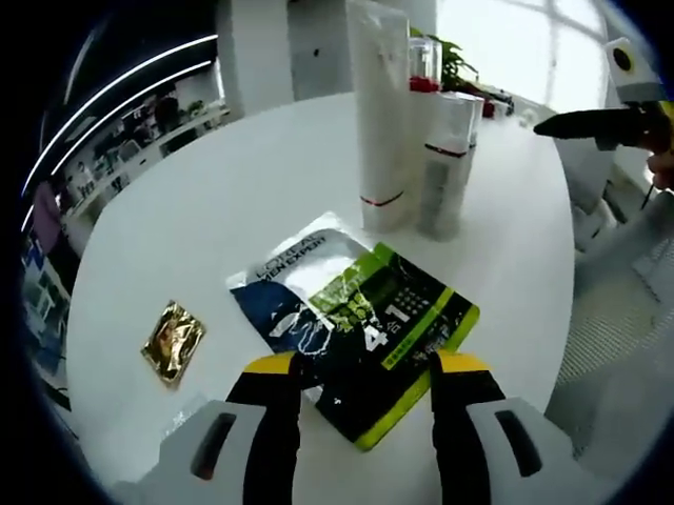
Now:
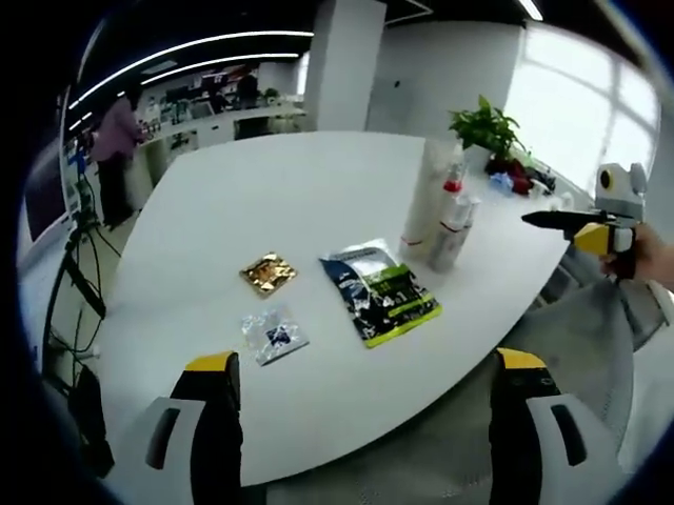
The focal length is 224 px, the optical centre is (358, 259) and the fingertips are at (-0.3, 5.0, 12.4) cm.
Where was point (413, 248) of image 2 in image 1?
[388, 211]
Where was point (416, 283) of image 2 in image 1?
[415, 275]
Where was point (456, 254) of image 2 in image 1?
[460, 200]
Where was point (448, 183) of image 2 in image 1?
[414, 79]
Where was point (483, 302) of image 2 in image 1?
[528, 268]
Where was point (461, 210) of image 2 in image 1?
[459, 115]
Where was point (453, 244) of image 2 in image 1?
[457, 182]
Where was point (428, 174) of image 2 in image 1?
[373, 54]
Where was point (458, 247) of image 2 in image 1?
[463, 188]
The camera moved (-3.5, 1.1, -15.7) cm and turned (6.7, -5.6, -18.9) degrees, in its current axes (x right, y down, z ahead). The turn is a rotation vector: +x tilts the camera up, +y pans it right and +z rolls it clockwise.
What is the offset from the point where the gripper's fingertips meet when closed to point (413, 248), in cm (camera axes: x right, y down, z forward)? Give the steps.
Match in image 1: (388, 211)
Lens distortion: small
Corrected for the turn = (388, 211) rotated by (-6.7, 5.6, 18.9) degrees = (419, 253)
Disparity in x = 419 - 413 = 6 px, too small to triangulate
Estimated depth ≈ 33.3 cm
Right of the camera ≈ 8.4 cm
Down from the camera ≈ -1.6 cm
From the fingertips = (right, down, depth) - fingertips = (8.4, -1.6, 33.3) - (-0.3, 5.0, 12.4) = (8.7, -6.6, 20.9) cm
Is that point where the fingertips would close? no
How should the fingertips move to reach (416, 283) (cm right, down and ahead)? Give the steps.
Match in image 1: (415, 275)
Lens distortion: small
Corrected for the turn = (415, 275) rotated by (-6.7, 5.6, 18.9) degrees = (427, 324)
Disparity in y = 324 - 283 = 41 px
Pixels from centre = 324 - 259 = 65 px
Depth = (focal length · move down - pixels from centre · move ahead) / disparity = (224 · 1.1 - 65 · (-15.7)) / 41 = (246.4 - (-1020.5)) / 41 = 1266.9 / 41 = 30.9 cm
Right of the camera ≈ 8.3 cm
Down from the camera ≈ 3.4 cm
From the fingertips = (right, down, depth) - fingertips = (8.3, 3.4, 30.9) - (-0.3, 5.0, 12.4) = (8.6, -1.6, 18.5) cm
Is that point where the fingertips would close? no
